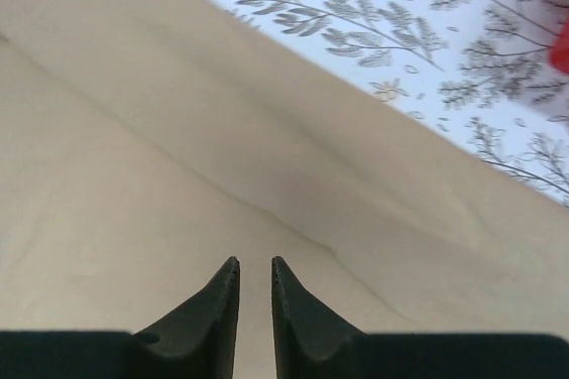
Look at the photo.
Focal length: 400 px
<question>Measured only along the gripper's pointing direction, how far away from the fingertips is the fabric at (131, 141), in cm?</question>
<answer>10.0 cm.</answer>
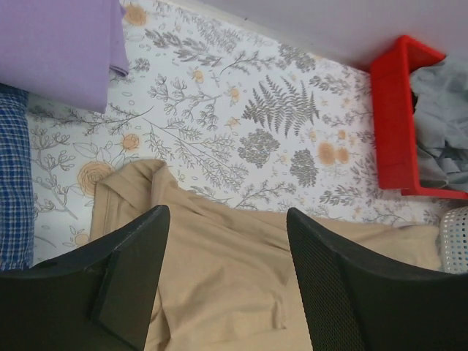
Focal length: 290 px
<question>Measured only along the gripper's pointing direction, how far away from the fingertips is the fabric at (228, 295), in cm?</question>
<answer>3.6 cm.</answer>
